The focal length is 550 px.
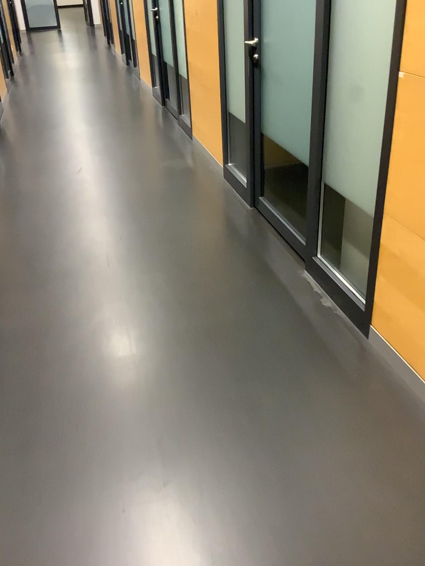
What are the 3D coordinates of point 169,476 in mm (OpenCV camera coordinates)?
(-134, 606, 1748)

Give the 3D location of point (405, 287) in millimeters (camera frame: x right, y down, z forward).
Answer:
(689, 18, 1961)

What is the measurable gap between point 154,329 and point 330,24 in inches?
58.3

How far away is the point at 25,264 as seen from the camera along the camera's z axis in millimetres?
3033

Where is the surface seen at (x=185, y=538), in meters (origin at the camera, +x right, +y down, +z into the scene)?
(-0.08, 0.71, 1.56)

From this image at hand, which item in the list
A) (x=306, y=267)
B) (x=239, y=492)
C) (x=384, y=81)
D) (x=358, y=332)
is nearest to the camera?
(x=239, y=492)

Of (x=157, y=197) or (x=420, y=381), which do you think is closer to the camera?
(x=420, y=381)

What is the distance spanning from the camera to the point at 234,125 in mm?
3624

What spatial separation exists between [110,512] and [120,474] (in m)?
0.14

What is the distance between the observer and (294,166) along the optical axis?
3.82 m

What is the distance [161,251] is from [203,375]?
1091mm

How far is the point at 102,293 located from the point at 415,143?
64.2 inches

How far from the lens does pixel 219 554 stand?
1.51 meters

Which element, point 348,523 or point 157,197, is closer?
point 348,523

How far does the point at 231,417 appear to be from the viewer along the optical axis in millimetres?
1958

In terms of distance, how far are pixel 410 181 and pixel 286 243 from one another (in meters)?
1.31

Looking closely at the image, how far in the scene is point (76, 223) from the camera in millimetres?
3474

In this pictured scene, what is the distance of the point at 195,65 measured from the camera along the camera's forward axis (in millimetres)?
4319

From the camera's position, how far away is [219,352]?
2285 mm

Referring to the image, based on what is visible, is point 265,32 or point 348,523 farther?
point 265,32

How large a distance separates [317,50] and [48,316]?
1.69 m

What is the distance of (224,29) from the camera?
11.6 ft

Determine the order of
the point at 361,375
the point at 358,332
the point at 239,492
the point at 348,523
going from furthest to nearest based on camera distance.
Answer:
1. the point at 358,332
2. the point at 361,375
3. the point at 239,492
4. the point at 348,523
